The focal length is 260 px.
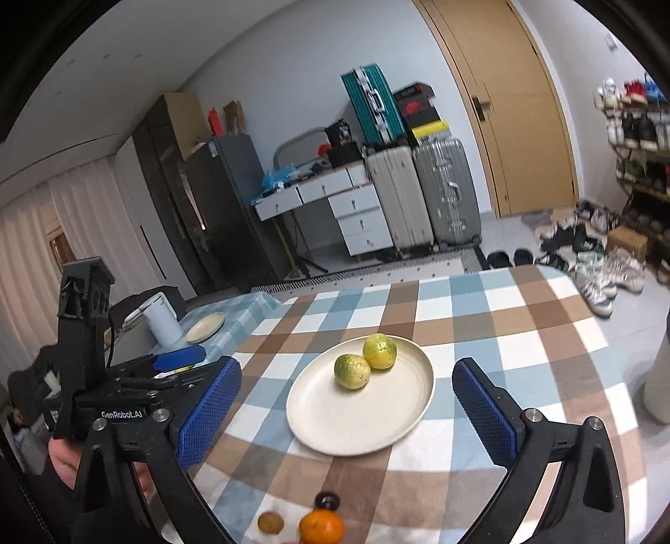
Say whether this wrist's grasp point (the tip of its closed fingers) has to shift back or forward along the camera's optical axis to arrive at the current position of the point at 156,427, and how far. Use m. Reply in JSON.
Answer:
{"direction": "back", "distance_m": 0.074}

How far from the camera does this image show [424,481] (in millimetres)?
190

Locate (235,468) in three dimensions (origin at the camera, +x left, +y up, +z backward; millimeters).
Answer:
(150, -241, -259)

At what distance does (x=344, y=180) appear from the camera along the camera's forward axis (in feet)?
5.487

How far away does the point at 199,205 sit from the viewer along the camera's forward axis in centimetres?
205.4

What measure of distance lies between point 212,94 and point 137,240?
6.947ft

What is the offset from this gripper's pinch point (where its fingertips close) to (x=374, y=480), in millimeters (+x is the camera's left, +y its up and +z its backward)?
(-27, -159, -81)

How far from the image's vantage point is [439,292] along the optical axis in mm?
475

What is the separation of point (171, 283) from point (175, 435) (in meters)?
3.600

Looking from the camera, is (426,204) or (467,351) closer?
(467,351)

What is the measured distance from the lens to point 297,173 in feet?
6.411

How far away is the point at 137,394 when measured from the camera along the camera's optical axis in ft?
0.329

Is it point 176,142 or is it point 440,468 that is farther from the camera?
point 176,142

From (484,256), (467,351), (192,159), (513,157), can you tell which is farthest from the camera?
(192,159)

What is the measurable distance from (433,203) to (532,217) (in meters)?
0.987

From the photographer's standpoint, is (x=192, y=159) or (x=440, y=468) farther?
(x=192, y=159)

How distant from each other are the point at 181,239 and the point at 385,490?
3.021 meters

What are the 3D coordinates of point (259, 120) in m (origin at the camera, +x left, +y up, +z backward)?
(0.843, 1.631, -1.975)

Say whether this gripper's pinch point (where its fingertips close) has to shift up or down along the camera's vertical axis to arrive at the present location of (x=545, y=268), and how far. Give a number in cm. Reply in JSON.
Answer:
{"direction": "up", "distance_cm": 7.8}

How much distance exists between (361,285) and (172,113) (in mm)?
2539

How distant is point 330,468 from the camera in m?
0.237

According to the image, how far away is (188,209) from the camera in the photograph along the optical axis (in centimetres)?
217.8

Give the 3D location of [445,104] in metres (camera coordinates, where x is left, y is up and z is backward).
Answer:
(-0.785, 1.481, -1.548)

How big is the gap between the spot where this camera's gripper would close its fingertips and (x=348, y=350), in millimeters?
267

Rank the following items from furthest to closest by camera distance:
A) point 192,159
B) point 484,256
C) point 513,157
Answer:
point 192,159 → point 513,157 → point 484,256

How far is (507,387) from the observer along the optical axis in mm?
244

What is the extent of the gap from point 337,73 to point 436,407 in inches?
94.09
